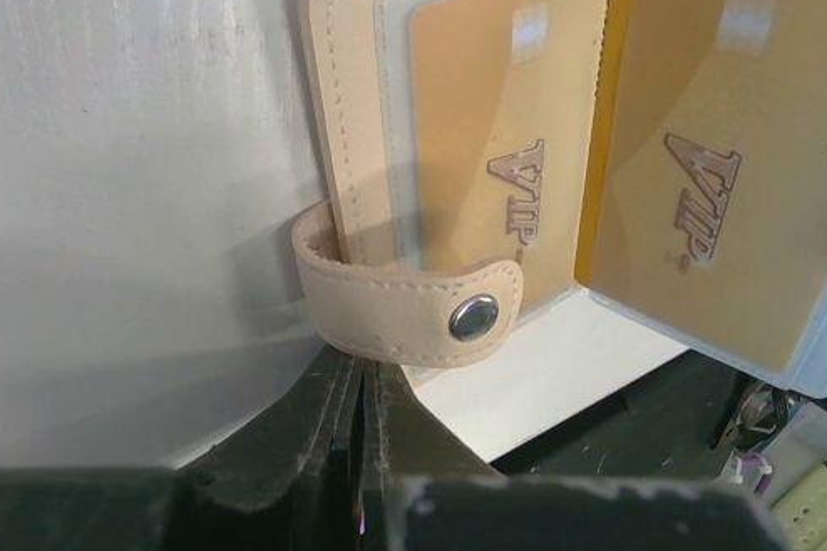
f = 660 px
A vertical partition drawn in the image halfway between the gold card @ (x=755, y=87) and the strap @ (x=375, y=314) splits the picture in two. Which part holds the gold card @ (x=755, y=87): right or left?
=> right
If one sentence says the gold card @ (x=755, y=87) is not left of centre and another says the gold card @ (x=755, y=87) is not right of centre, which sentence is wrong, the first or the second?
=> the second
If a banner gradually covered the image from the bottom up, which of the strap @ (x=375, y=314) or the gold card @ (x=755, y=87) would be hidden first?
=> the strap
